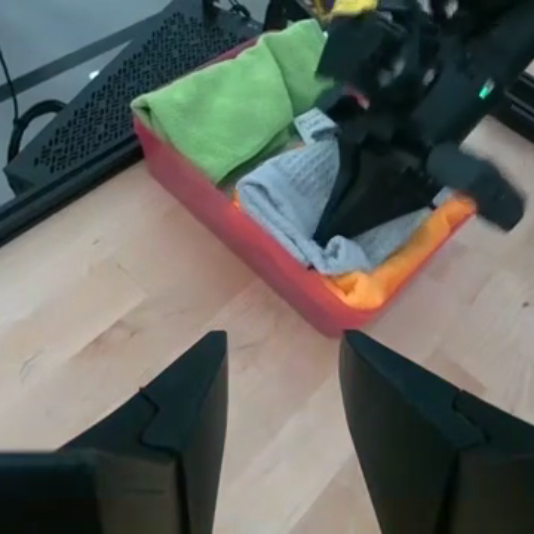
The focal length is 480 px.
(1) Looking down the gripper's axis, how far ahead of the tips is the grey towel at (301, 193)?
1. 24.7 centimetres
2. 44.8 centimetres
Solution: 1. 24.7 centimetres
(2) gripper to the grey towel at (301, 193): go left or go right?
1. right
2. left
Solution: 1. right
